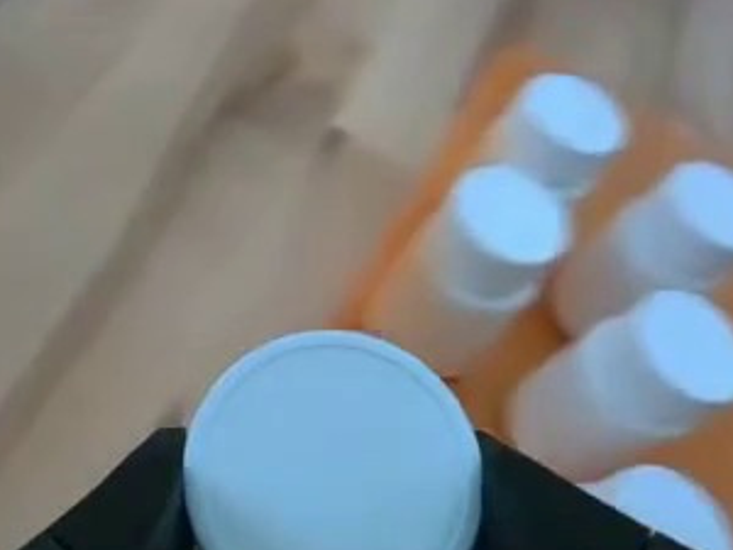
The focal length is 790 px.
Operator: Does the surface at (216, 20) lie beyond 10 in of the camera?
Robot: Yes
Operator: camera to the cap at (333, 475) distance pls
Roughly is fine.
Robot: Around 4 in.
Operator: In three-dimensional space, how far apart are the surface at (470, 287) and the cap at (333, 475)? Roughly is fine.
Robot: Roughly 6 in.
Operator: The surface at (550, 59) or the surface at (94, 123): which one is nearer the camera?
Robot: The closer one is the surface at (94, 123).
Operator: Taking 3.8 in as the threshold, is the surface at (470, 287) beyond it from the camera?
Robot: Yes
